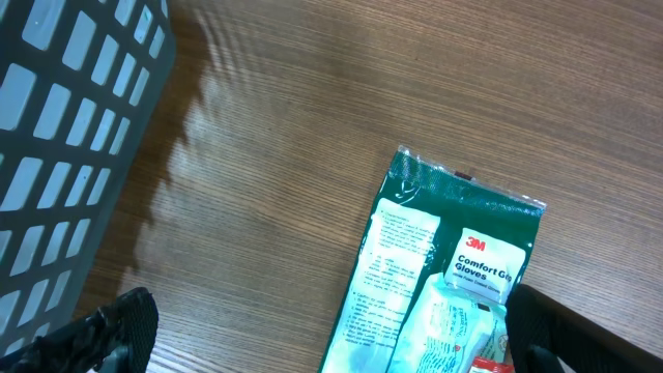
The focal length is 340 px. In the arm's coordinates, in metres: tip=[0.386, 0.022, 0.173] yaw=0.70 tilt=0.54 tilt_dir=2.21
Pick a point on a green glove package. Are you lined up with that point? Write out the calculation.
Green glove package: pixel (450, 233)
Where the gripper would land: (322, 246)
Gap right in the image ≈ 0.102 m
Gap up in the image ≈ 0.013 m
Image right, in the arm's axes = (cos(yaw), sin(yaw)) = (cos(0.70), sin(0.70)) = (0.765, 0.644)
Image up, in the arm's axes = (-sin(yaw), cos(yaw)) = (-0.644, 0.765)
Move = gap right * image right + gap up * image up = 0.102 * (0.765, 0.644) + 0.013 * (-0.644, 0.765) = (0.070, 0.076) m
New position = tip + move = (0.386, 0.022) + (0.070, 0.076) = (0.456, 0.098) m
Length of the move = sqrt(0.070^2 + 0.076^2) = 0.103 m
Lined up (within 0.02 m)? 0.103 >= 0.02, so no
